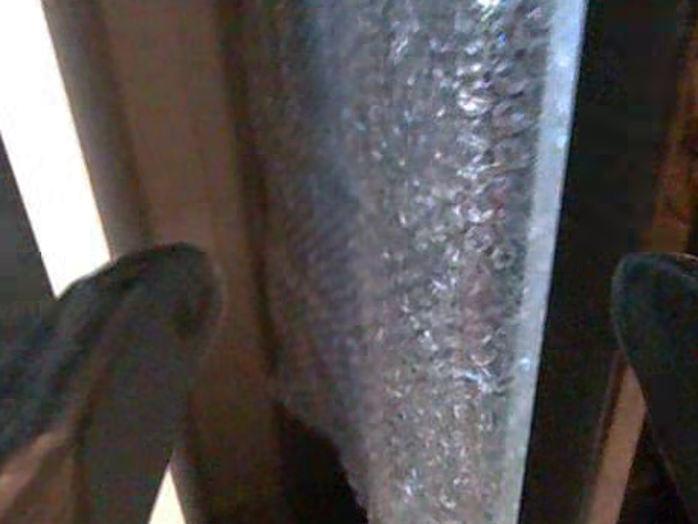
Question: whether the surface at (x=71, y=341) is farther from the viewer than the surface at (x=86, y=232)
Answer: No

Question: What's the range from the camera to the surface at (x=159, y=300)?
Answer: It's about 80 millimetres away.

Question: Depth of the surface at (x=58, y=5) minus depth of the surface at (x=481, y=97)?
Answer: The surface at (x=58, y=5) is 23 millimetres farther back.

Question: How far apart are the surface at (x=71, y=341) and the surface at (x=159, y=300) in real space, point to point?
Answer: It comes to 14 millimetres.

